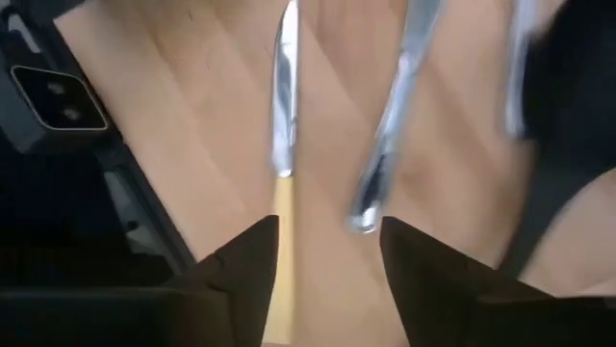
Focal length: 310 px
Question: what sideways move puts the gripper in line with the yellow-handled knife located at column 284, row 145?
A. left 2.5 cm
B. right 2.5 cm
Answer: A

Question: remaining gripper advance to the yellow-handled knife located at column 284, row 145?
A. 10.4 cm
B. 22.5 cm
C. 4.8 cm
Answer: A

